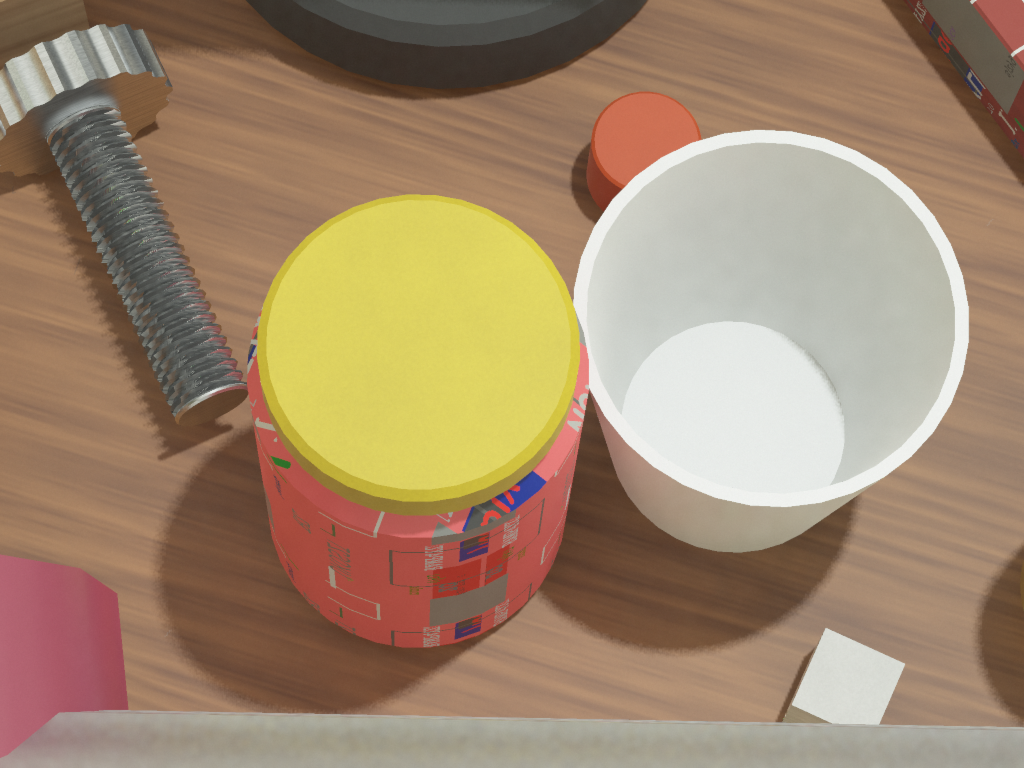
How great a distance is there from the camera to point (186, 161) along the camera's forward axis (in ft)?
2.656

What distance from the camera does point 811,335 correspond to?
788mm

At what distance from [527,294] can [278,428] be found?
0.058 metres

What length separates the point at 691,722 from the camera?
1.841 feet

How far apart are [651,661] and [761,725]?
0.740ft

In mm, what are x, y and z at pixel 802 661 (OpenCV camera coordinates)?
(70, 67, 776)

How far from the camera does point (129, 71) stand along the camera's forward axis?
0.772m

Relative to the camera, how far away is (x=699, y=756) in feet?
1.770

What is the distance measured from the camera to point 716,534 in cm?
75.3

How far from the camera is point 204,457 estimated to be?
0.787 metres

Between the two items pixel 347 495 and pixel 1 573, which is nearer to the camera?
pixel 1 573

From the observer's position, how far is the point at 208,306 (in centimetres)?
77.1

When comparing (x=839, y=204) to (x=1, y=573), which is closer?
(x=1, y=573)

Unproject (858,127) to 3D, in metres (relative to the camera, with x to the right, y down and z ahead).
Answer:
(0.088, -0.065, 0.818)

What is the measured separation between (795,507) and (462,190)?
0.509ft

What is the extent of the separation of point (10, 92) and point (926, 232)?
0.730 feet

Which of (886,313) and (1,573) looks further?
(886,313)

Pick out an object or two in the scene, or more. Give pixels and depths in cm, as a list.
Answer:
- jar [417, 417]: 65.5 cm
- cube [844, 683]: 75.4 cm
